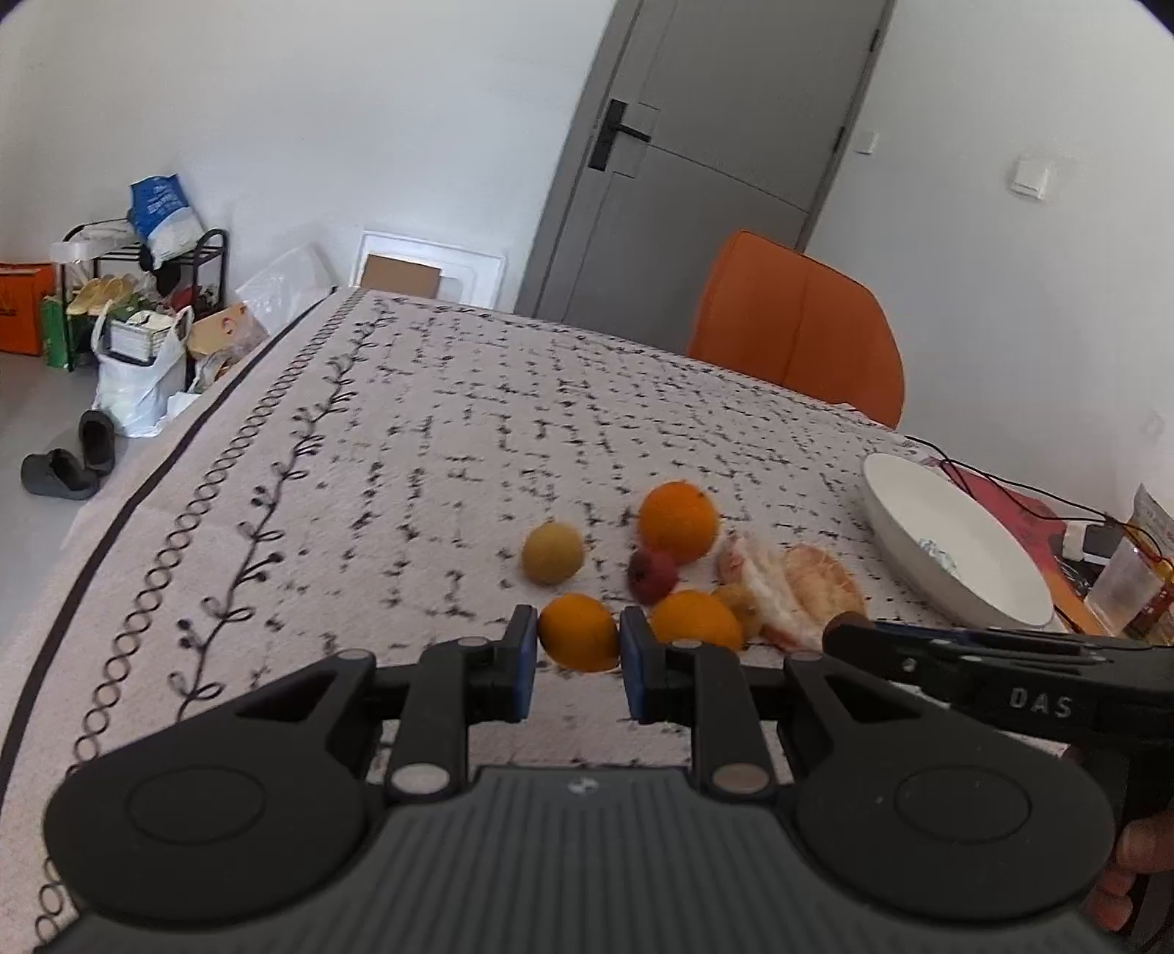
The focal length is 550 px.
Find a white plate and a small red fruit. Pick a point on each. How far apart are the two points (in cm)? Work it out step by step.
White plate: at (952, 551), depth ≈ 38.2 cm
Small red fruit: at (654, 577), depth ≈ 23.3 cm
Offset in the image plane ≈ 27.7 cm
Depth offset = 38.2 - 23.3 = 14.9 cm
Distance = √(offset in the image plane² + depth offset²) = √(27.7² + 14.9²) = 31.5 cm
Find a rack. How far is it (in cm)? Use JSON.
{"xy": [210, 249], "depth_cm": 127.3}
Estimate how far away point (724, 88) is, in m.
1.31
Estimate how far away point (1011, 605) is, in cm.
32.1
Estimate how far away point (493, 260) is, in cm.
155.4
